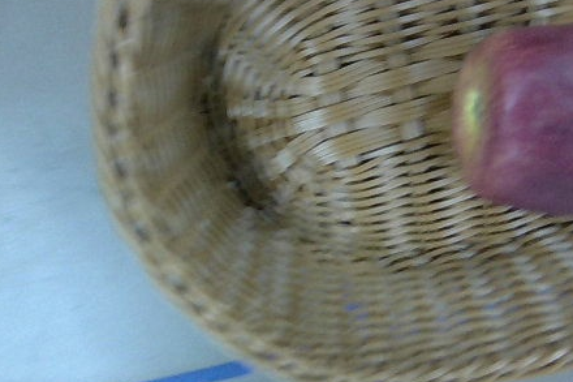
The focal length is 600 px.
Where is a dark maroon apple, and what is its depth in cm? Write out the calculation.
Location: (561, 107)
Edge pixels: (562, 26), (562, 214)
Size in pixels = 214 - 26 = 188 px
Actual size ≈ 7.0 cm
Distance = focal length · actual size / size in pixels = 600 · 7.0 / 188 = 22.3 cm
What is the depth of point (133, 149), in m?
0.22
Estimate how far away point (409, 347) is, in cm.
26.6
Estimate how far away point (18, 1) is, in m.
0.27
